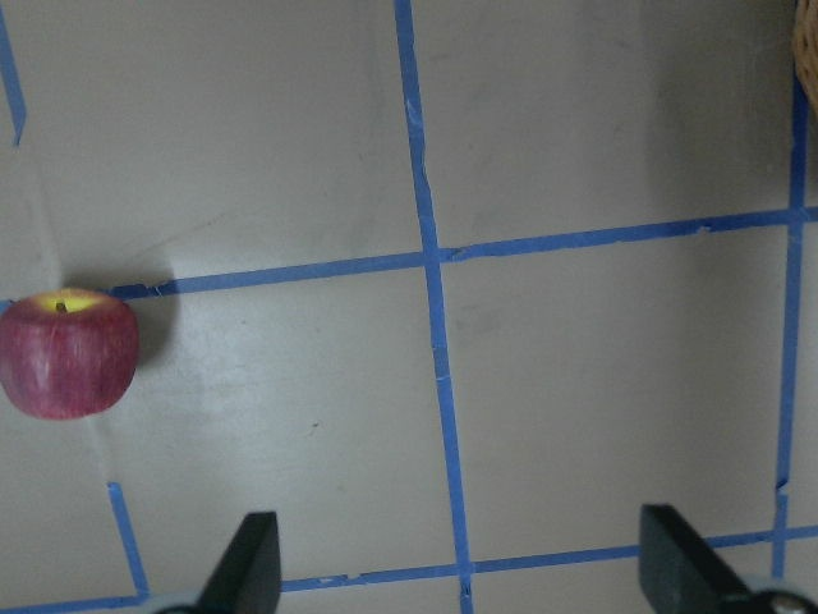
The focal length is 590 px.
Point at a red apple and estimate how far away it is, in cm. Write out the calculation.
Location: (69, 342)
Edges: (69, 289), (69, 417)
Span in the image = 417 - 289 = 128 px
Real span ≈ 7.8 cm
Depth = focal length * real span / span in the image = 590 * 7.8 / 128 = 36.0 cm
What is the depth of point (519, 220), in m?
0.382
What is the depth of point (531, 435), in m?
0.422
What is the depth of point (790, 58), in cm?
35.7
